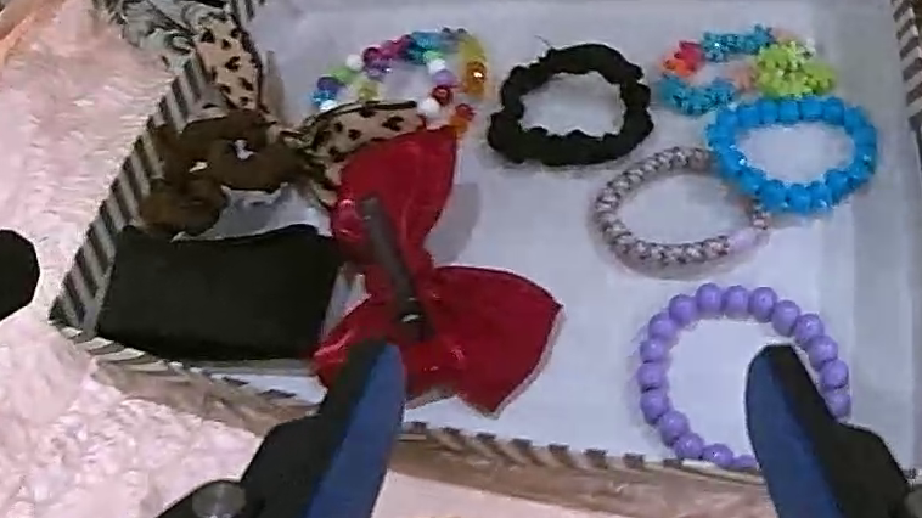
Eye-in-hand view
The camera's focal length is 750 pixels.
If this photo were turned upside down, which would then appear higher in it: the red bow or the black scrunchie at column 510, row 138?
The red bow
Suppose the chevron-striped box at column 867, row 264 gets nudged to the right in the picture; would it end up more centred?
No
Suppose you stand behind the camera facing the same way. Which shoulder, right or left, is the chevron-striped box at column 867, row 264 farther from?
Left
